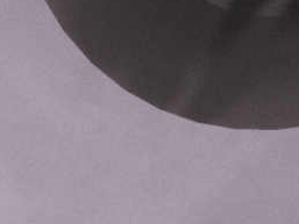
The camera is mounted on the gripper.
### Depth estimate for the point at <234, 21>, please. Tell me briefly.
Around 15.9 cm.

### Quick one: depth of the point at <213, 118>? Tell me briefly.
16.1 cm from the camera.

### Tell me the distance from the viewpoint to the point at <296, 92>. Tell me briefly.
Around 16.3 cm.

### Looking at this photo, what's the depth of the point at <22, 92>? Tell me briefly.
I'd say 16.8 cm.

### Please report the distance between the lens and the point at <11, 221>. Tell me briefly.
19.4 cm.

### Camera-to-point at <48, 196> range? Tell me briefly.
I'd estimate 19.0 cm.

